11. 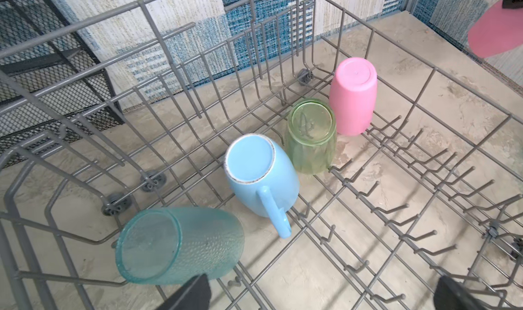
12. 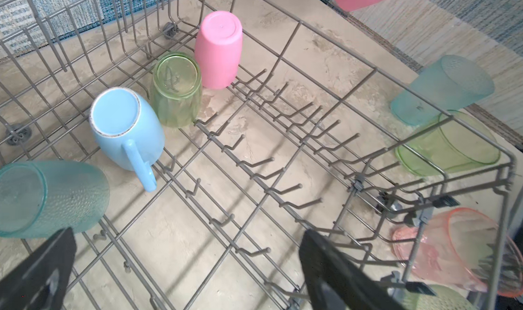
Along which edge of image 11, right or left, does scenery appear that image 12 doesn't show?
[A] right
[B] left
B

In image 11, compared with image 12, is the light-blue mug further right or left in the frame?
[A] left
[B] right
B

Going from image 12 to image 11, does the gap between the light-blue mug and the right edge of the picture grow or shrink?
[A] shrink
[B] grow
A

